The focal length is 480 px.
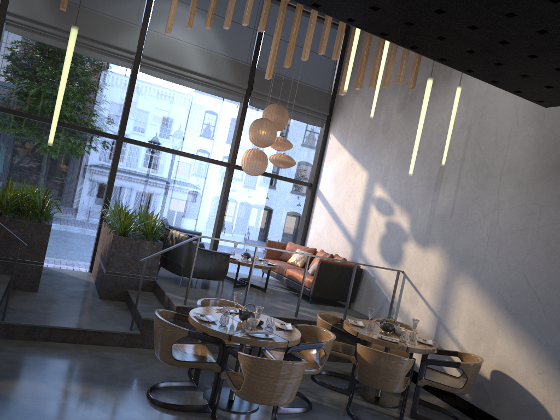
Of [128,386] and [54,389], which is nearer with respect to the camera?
[54,389]

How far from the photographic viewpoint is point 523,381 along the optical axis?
5113 mm

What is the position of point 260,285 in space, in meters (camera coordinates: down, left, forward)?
(1.32, 0.34, 8.45)

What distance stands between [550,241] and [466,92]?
250 cm

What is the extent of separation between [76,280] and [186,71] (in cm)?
405

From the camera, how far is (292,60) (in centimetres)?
955

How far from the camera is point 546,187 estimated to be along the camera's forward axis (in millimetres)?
5302

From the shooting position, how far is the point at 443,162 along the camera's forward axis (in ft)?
19.8

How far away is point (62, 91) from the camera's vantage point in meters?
4.05

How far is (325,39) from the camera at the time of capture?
669cm

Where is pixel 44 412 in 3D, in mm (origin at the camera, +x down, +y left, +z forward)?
(1542, 1801, 3701)

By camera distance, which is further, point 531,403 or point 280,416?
point 531,403

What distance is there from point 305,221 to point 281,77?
2901 millimetres

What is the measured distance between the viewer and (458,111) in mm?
6733

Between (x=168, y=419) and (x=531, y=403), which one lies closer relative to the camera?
(x=168, y=419)

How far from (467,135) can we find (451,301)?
7.26 ft

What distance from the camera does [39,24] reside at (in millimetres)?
7677

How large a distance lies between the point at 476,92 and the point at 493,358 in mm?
3424

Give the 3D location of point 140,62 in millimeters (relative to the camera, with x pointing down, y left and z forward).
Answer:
(-2552, 2401, 8366)

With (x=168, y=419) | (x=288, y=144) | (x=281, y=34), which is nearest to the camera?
(x=168, y=419)

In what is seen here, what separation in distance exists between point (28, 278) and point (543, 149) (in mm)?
6459

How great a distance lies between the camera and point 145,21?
833 cm

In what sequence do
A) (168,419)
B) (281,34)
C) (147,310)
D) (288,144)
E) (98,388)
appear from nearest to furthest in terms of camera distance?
(168,419), (98,388), (147,310), (288,144), (281,34)
